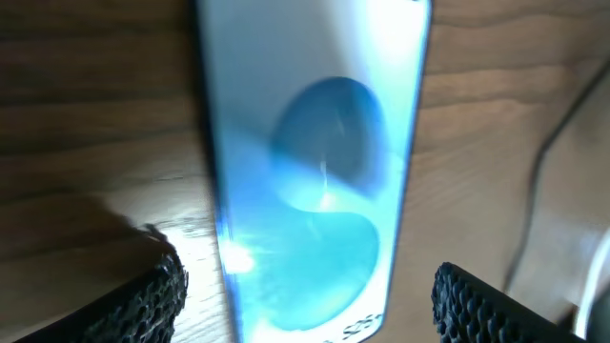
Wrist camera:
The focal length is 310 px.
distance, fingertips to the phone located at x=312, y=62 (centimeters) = 6.5
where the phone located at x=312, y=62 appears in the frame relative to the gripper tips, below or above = above
